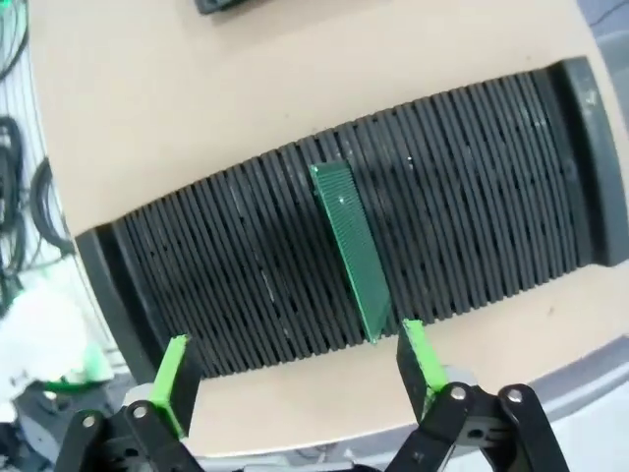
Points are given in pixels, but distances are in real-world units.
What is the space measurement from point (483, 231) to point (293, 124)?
179 mm

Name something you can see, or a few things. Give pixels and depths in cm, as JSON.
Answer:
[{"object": "BCB", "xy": [349, 247], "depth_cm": 22.4}]

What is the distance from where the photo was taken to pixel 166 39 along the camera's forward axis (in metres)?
0.28

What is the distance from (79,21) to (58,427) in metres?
0.63

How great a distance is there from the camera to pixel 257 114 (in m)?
0.29

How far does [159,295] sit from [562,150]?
379mm

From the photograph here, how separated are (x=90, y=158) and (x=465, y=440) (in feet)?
1.28

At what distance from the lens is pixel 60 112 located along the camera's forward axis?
0.31 m

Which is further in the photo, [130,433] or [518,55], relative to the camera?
[518,55]

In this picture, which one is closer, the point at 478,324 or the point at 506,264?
the point at 506,264

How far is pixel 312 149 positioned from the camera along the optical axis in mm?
268

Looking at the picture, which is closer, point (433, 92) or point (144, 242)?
point (433, 92)

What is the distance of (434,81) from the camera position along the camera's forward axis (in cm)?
26.4

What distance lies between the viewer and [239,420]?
35.2 centimetres

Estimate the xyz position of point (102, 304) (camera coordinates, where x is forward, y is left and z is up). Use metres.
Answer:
(0.293, 0.202, -0.057)

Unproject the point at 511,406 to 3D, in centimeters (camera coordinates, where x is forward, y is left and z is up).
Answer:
(8.4, -5.6, -4.7)

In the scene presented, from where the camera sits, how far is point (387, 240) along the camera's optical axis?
10.85 inches

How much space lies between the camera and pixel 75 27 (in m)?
0.29
